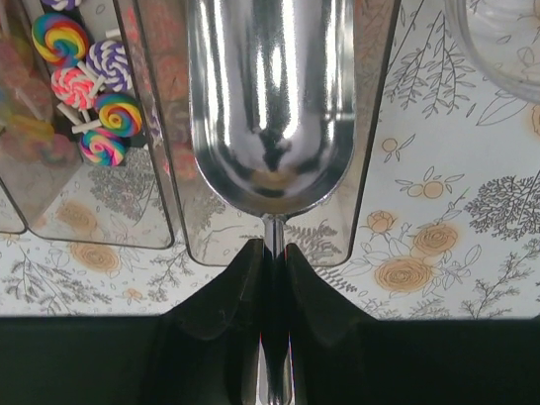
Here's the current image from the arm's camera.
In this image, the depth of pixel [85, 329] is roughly 0.034 metres.
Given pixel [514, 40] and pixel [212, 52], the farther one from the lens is pixel [514, 40].
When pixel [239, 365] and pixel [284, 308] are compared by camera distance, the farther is pixel [284, 308].
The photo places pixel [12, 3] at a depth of 0.179 metres.
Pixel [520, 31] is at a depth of 0.163 metres.
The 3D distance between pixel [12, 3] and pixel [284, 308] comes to 0.186 metres.
